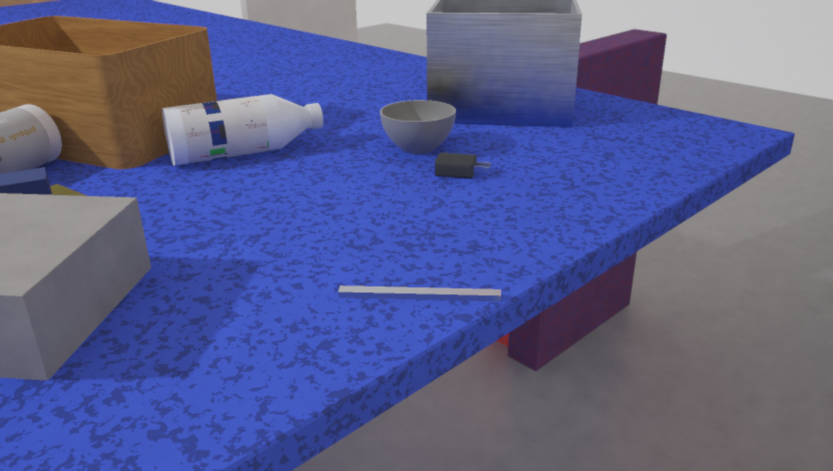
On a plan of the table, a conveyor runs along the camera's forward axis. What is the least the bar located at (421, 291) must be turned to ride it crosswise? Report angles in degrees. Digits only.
4

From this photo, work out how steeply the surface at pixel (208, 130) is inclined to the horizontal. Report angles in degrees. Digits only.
70

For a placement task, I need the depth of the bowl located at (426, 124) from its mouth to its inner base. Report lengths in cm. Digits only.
3.9

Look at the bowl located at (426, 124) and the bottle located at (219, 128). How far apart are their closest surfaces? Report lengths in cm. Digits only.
7.1

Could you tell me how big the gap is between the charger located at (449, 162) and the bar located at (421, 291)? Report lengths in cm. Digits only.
23.2

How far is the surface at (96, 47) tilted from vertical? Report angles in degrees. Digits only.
0

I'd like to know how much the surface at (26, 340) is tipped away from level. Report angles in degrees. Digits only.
90

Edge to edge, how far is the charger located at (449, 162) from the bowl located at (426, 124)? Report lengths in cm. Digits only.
3.0

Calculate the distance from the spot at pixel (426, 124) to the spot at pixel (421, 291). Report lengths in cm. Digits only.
29.8

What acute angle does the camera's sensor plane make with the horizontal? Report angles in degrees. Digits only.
64

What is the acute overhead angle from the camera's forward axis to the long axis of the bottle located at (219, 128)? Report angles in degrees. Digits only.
65

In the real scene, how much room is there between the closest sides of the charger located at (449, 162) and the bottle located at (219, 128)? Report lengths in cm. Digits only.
16.0

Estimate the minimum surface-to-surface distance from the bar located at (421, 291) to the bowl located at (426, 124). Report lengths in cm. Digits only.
29.0

